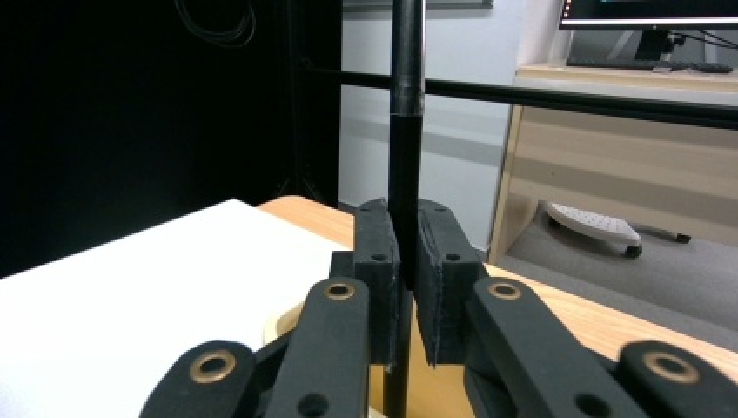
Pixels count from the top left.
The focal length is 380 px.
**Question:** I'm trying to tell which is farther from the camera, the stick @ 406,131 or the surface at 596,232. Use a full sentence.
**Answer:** Between the surface at 596,232 and the stick @ 406,131, the one that lies farther from the camera is the surface at 596,232.

